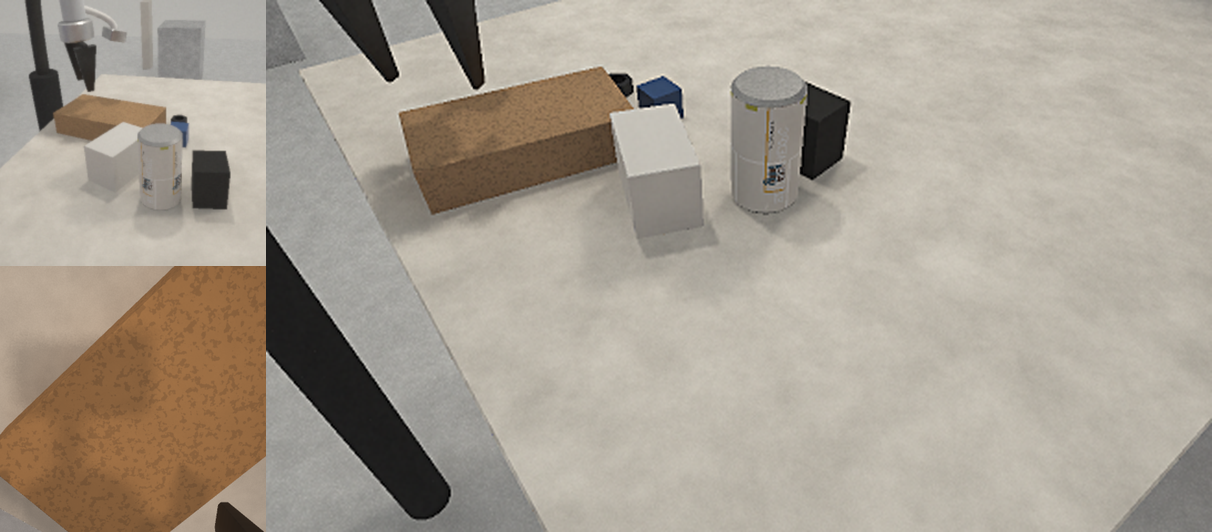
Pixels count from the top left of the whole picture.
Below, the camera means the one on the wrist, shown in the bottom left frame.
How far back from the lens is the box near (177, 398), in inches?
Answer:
It's roughly 5.6 inches from the lens.
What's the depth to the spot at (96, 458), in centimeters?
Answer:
14.3 centimeters or so.
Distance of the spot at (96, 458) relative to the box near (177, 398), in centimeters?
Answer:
Around 5.6 centimeters.
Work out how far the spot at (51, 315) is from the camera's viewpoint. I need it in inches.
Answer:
That's 6.5 inches.
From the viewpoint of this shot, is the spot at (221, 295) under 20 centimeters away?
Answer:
Yes.
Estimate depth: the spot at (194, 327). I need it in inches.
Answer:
I'd estimate 5.3 inches.
